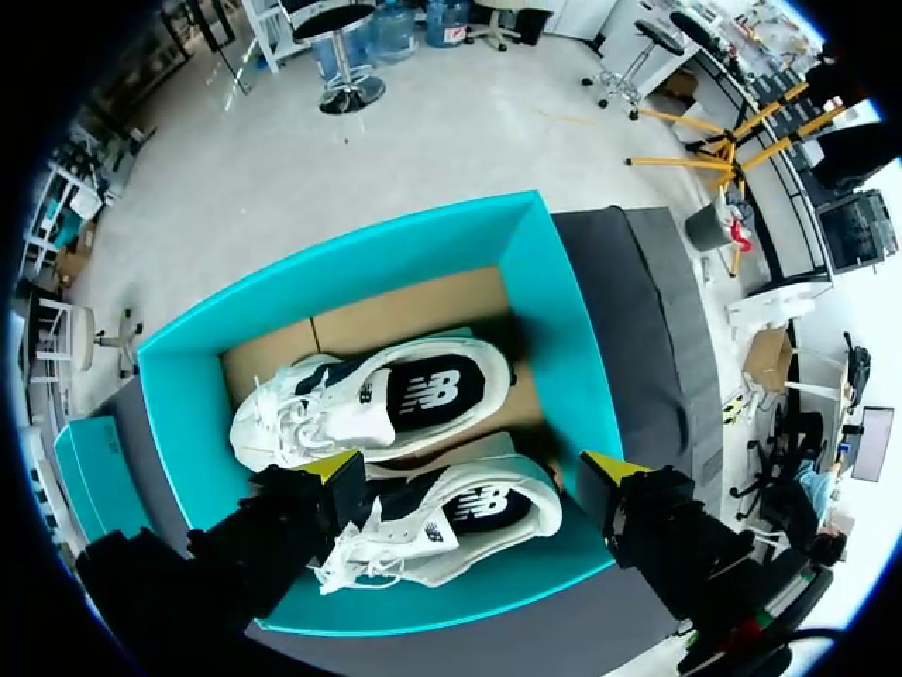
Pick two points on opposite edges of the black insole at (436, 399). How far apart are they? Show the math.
Physical size ≈ 5.0 cm
Endpoints: (429, 359), (441, 424)
Size in the image = sqrt((441 - 429)^2 + (424 - 359)^2) = 66 px
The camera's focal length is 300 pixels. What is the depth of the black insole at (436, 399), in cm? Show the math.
Distance from the camera = focal length * physical size / size in the image = 300 * 5.0 / 66 = 22.7 cm
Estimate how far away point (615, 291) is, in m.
0.34
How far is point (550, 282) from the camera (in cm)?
20.7
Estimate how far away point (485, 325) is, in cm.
30.9
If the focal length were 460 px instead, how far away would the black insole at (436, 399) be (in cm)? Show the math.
Distance from the camera = focal length * physical size / size in the image = 460 * 5.0 / 66 = 34.8 cm
